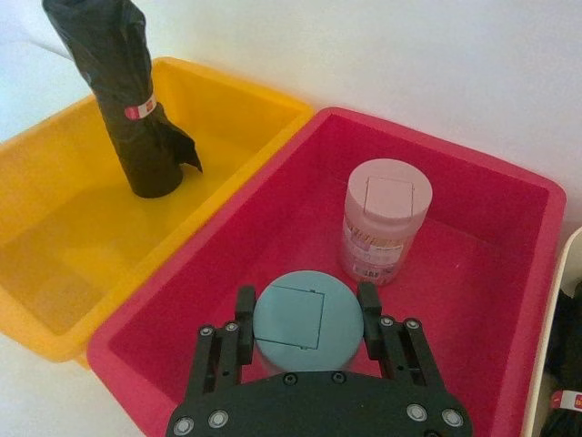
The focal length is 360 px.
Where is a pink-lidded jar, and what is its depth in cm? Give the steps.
Pixel: (386, 214)
Endpoints: (344, 213), (420, 228)
Apparent size = √((420 − 344)² + (228 − 213)²) = 77 px
Actual size ≈ 4.5 cm
Distance from the camera = focal length × actual size / apparent size = 360 × 4.5 / 77 = 21.0 cm
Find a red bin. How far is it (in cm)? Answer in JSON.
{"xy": [509, 274], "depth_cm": 22.1}
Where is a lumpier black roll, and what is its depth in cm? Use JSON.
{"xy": [127, 101], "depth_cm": 24.1}
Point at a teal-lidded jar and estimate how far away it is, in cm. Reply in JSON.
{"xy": [300, 314], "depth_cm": 16.0}
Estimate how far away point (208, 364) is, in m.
0.14
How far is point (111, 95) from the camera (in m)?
0.24
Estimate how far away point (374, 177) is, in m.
0.21
